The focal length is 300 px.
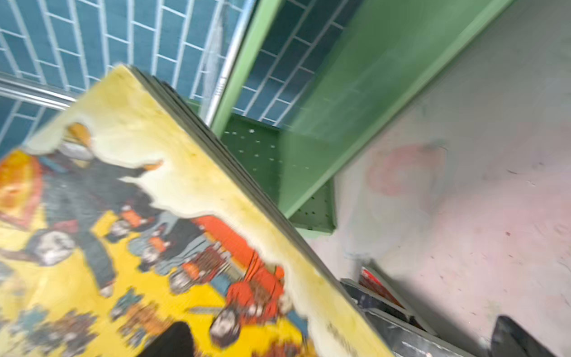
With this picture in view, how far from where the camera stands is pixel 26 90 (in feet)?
2.473

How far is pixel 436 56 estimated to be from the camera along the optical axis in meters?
0.249

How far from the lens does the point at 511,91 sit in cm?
30.0

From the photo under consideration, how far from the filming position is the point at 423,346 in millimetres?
303

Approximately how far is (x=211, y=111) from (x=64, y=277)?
0.192m

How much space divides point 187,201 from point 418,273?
0.330 meters

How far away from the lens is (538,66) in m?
0.276

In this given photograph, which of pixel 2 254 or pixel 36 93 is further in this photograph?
pixel 36 93

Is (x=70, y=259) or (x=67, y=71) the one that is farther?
(x=67, y=71)

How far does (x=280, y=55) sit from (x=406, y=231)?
1.213 ft

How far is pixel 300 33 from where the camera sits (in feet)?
1.686

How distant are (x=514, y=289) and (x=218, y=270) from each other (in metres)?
0.278

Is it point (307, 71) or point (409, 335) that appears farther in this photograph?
point (307, 71)

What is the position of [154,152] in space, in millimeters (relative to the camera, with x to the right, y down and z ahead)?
(-58, -12, 150)

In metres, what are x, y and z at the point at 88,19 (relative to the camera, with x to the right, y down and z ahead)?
(-0.329, -0.256, 0.566)

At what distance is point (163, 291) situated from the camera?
0.160 meters

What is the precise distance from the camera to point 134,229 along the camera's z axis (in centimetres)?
16.0

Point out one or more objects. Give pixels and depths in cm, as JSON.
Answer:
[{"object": "yellow illustrated book", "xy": [82, 252], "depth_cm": 15.9}]
